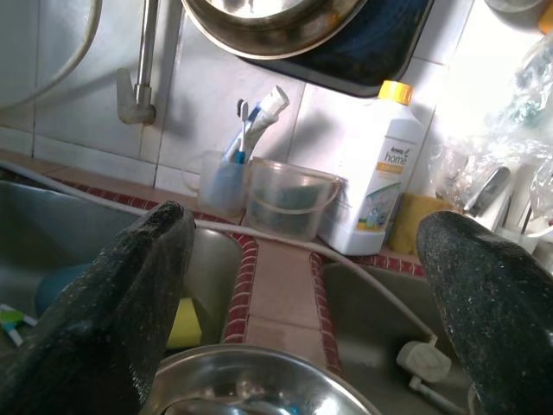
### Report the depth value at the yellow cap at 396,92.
The distance between the lens and the yellow cap at 396,92 is 43.2 cm.

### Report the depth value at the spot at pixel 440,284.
The distance between the lens and the spot at pixel 440,284 is 8.8 cm.

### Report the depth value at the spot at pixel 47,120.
The distance between the lens and the spot at pixel 47,120 is 51.8 cm.

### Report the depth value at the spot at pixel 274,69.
The distance between the lens and the spot at pixel 274,69 is 48.9 cm.

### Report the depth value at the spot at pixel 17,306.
The distance between the lens and the spot at pixel 17,306 is 44.7 cm.

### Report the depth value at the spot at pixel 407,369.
The distance between the lens and the spot at pixel 407,369 is 48.4 cm.

